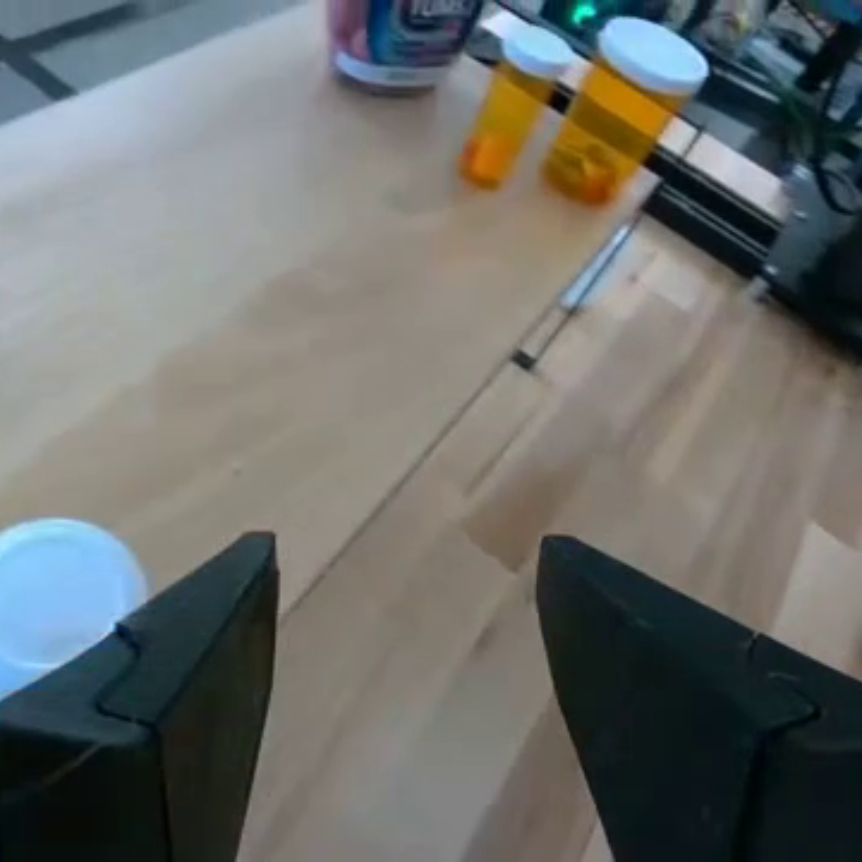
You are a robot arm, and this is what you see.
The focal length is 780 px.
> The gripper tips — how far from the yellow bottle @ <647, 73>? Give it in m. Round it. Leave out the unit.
0.27
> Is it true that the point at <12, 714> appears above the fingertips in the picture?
no
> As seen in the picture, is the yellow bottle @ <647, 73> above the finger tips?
yes
